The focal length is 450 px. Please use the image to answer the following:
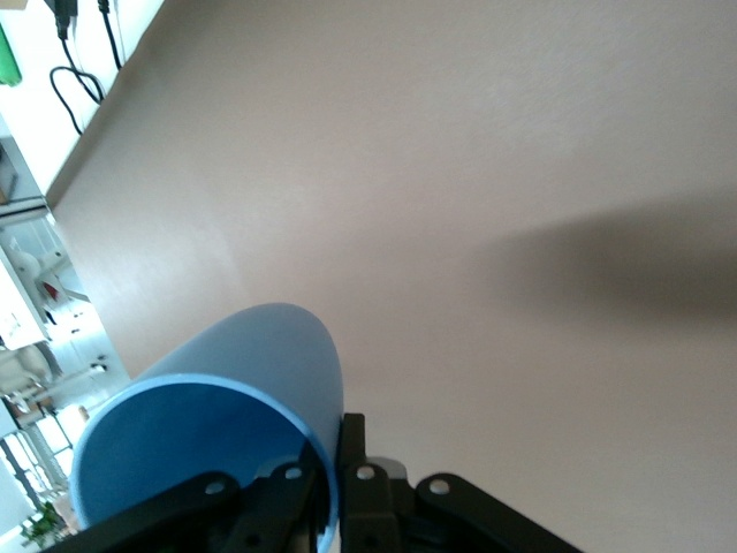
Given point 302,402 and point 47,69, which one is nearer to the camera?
point 302,402

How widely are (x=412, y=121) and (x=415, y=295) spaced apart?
150 mm

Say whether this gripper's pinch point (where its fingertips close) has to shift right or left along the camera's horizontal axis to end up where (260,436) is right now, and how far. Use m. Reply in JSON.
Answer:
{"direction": "left", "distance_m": 0.039}

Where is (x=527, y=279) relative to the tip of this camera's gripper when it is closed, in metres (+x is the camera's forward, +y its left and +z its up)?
(0.163, -0.126, 0.059)

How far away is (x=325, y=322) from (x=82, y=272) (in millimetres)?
891

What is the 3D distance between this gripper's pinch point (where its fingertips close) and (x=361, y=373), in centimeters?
33.9

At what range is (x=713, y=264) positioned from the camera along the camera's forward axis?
9.81 inches

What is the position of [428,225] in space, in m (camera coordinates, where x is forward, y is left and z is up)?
(0.367, -0.047, 0.044)

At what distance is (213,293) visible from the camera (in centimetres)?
66.6

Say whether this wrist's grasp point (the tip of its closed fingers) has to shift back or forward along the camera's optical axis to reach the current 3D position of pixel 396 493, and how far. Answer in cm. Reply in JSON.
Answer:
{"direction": "back", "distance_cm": 4.8}

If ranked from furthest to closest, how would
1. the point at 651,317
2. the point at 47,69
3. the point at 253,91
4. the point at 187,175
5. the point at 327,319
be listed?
the point at 47,69
the point at 187,175
the point at 327,319
the point at 253,91
the point at 651,317

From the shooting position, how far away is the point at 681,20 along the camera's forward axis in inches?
8.71

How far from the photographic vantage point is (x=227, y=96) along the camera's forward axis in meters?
0.477

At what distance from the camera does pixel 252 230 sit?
53.7 cm

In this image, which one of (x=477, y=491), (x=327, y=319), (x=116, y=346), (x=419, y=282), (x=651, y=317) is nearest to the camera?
(x=477, y=491)

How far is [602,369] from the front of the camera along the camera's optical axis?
31.4 centimetres

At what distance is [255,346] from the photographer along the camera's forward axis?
139mm

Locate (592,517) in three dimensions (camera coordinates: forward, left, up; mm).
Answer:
(367, -184, -199)

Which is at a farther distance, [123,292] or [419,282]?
[123,292]

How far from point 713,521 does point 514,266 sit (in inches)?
8.57

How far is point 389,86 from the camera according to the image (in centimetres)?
34.4

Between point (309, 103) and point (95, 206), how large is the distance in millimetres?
671

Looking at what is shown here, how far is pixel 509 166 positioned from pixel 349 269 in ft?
0.649

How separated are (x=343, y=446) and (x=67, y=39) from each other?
0.822 metres

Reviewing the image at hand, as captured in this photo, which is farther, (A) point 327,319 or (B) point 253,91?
(A) point 327,319

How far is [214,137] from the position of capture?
51.9cm

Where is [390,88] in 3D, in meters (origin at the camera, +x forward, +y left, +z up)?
(0.343, -0.015, 0.147)
